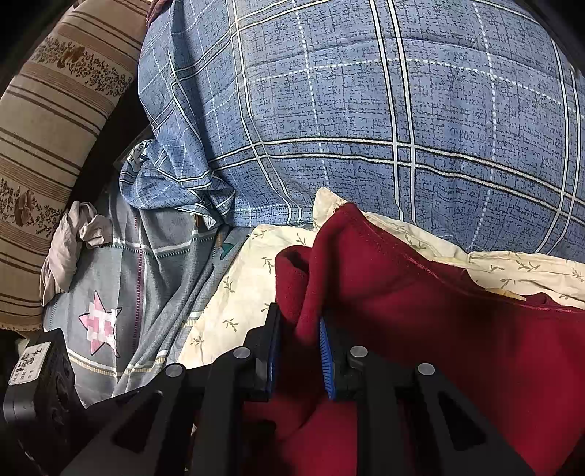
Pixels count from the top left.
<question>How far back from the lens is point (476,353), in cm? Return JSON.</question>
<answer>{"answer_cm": 10.1}</answer>
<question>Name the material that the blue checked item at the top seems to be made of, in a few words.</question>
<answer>Woven cotton fabric, like denim</answer>
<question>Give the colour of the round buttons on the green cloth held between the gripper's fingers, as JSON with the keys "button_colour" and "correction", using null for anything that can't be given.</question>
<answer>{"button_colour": null, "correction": "The cloth at the gripper's fingers is dark red, not green, and no buttons are visible on it."}</answer>
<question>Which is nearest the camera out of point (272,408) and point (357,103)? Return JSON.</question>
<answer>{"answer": "point (272,408)"}</answer>
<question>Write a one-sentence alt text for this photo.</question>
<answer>A black gripper reaches down to a dark red cloth lying among blue, cream and grey fabrics.</answer>
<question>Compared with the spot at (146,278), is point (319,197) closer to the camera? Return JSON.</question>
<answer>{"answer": true}</answer>
